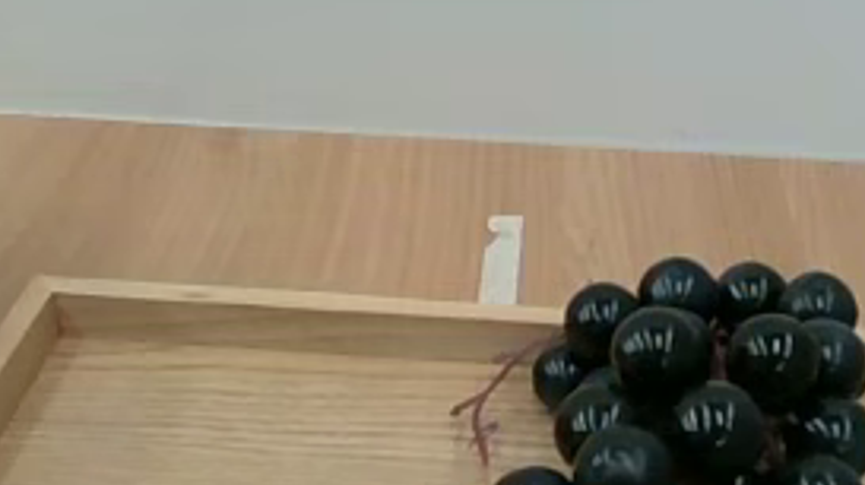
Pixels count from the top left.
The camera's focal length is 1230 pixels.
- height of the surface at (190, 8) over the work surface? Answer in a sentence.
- Its height is 1.9 in.
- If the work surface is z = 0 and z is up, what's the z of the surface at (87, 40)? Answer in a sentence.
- Its height is 1.3 in.
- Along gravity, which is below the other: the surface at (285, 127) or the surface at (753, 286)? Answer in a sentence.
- It's the surface at (285, 127).
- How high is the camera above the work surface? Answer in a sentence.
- The camera is at 8.6 in.
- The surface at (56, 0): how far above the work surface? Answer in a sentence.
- Its height is 1.9 in.
